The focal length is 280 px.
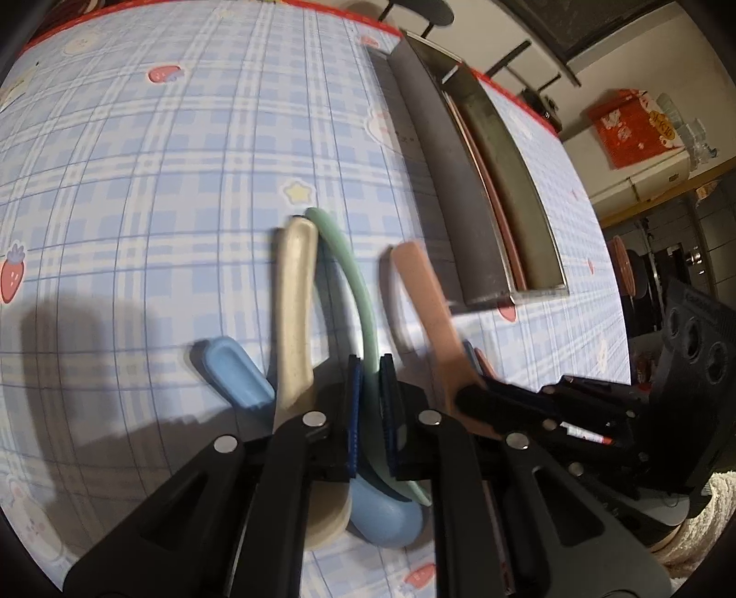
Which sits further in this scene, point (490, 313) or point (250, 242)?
point (490, 313)

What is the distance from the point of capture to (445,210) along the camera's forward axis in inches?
7.29

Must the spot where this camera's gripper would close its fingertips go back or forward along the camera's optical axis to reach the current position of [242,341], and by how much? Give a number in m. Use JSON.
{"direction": "back", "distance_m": 0.020}

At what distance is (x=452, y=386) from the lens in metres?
0.134

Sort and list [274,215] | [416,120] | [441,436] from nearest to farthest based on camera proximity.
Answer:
[441,436], [274,215], [416,120]

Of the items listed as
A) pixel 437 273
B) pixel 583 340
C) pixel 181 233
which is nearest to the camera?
pixel 181 233

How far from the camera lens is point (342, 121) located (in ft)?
0.552

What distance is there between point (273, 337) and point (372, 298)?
0.178 feet

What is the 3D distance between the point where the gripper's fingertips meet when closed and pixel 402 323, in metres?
0.034

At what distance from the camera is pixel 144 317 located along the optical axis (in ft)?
0.298

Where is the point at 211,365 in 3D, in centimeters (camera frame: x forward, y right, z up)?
(9.0, -5.7, -2.5)

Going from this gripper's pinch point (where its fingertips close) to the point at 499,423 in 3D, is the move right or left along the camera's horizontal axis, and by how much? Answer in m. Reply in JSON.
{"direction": "right", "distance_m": 0.064}

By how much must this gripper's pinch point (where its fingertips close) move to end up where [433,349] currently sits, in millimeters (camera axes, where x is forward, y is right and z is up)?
(8, 33, 8)

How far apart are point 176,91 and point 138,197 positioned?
85 mm

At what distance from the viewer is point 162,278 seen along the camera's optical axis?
9.8 centimetres

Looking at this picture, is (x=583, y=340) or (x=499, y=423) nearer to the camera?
(x=499, y=423)

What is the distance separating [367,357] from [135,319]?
104 mm

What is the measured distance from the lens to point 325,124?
16.1cm

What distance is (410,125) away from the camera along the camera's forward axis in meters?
0.203

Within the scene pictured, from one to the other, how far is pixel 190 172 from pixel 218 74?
0.309 feet

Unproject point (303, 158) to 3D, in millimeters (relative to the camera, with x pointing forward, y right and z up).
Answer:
(146, -37, 79)

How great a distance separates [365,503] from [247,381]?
0.080 metres

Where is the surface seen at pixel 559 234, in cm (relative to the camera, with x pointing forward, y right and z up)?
(30.0, 24.7, 7.9)

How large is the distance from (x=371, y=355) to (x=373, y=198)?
93 millimetres

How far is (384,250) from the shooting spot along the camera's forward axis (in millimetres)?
157

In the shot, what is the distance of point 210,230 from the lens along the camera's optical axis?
11.3 cm

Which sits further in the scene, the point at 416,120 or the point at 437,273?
the point at 416,120
